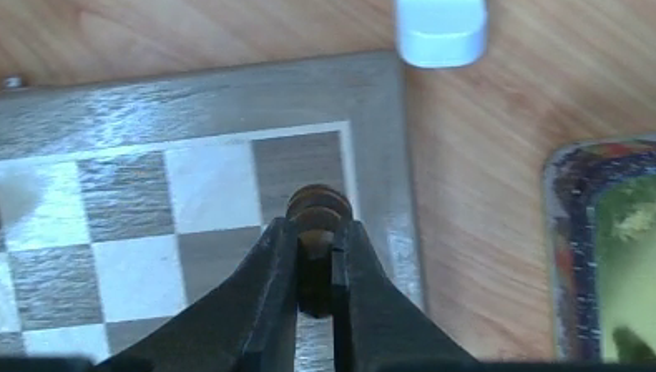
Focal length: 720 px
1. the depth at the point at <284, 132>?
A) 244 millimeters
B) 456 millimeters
A) 244 millimeters
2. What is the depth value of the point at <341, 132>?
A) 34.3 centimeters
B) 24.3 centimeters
B) 24.3 centimeters
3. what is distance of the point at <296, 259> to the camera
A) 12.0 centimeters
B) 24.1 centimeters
A) 12.0 centimeters
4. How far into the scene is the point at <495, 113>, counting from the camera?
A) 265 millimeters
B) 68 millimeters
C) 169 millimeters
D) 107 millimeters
A) 265 millimeters
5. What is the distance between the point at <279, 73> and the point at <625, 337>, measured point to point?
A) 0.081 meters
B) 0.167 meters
B) 0.167 meters
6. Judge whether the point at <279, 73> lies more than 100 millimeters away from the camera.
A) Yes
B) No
A) Yes
